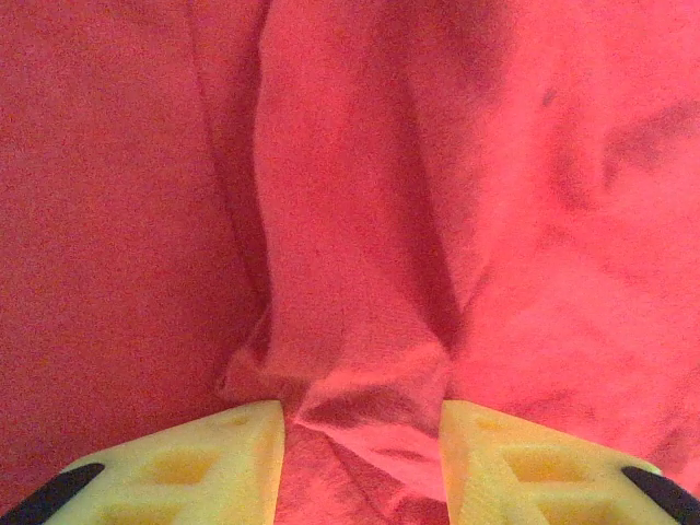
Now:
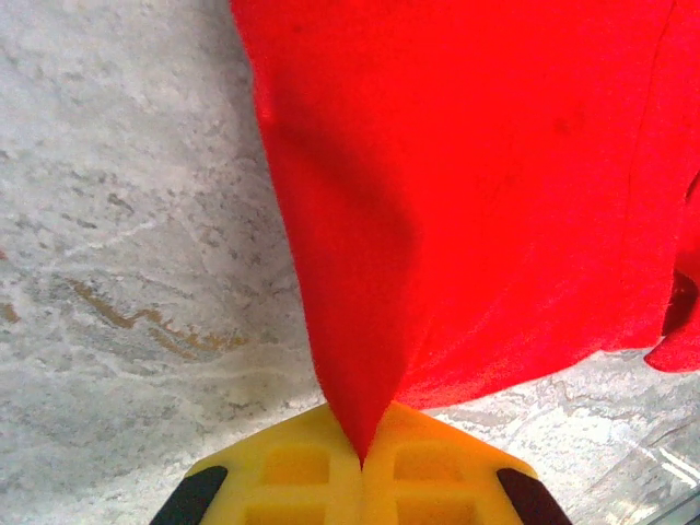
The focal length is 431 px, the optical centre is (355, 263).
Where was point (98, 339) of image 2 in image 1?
out of view
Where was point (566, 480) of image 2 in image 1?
out of view
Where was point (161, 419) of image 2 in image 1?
out of view
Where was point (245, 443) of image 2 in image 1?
on the gripper
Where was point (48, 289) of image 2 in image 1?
out of view
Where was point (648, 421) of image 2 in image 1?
out of view
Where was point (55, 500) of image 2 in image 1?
out of view
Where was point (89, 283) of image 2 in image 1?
out of view
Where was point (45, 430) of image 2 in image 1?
out of view
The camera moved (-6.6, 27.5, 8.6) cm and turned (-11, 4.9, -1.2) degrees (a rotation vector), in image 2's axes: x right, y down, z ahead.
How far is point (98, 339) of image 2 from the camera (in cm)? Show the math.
Same point in image 1: out of view, so can't triangulate
Depth ≈ 7.7 cm
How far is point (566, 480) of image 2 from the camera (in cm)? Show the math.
Same point in image 1: out of view, so can't triangulate
Depth ≈ 18.3 cm
